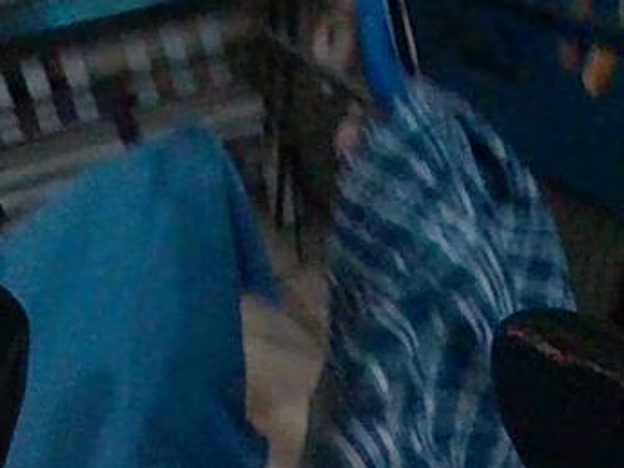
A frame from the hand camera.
[INFO] the point at 361,305 depth from viewpoint (centimetres): 23.1
[INFO] the point at 414,209 depth from viewpoint (centimetres): 23.4
[INFO] the point at 120,6 depth from viewpoint (centimetres): 20.1
[INFO] the point at 499,220 depth from viewpoint (centimetres): 26.8
